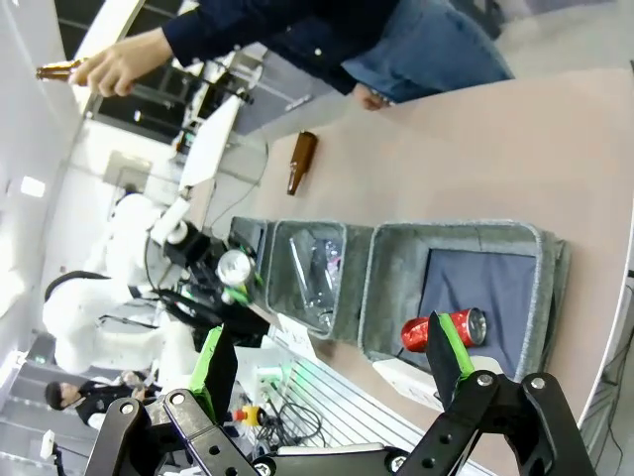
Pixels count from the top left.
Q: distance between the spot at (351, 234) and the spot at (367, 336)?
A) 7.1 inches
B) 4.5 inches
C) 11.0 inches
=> A)
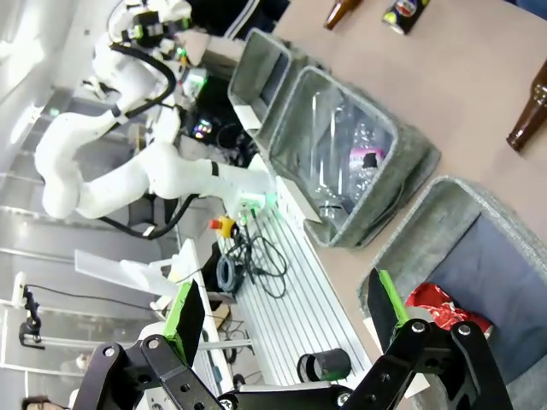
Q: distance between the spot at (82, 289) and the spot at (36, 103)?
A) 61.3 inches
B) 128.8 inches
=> B)
